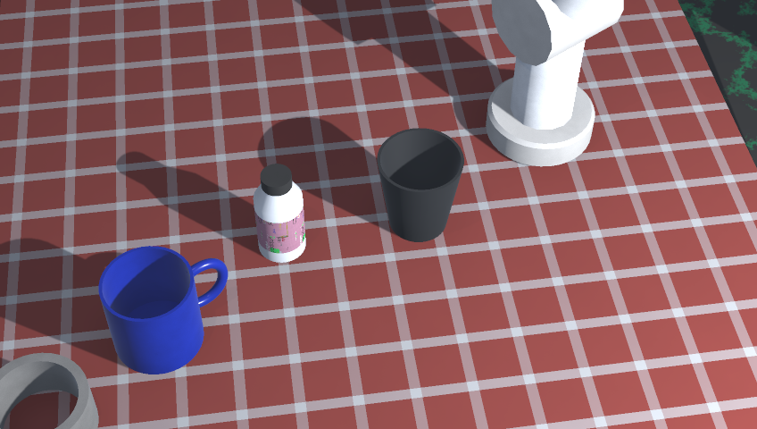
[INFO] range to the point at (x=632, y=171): 127.8 cm
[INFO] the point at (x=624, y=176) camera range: 127.3 cm
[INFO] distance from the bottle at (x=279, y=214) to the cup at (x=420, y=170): 16.6 cm
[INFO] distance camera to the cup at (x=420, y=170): 122.2 cm
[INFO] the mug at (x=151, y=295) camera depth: 115.2 cm
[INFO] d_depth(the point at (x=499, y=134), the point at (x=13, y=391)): 19.8 cm
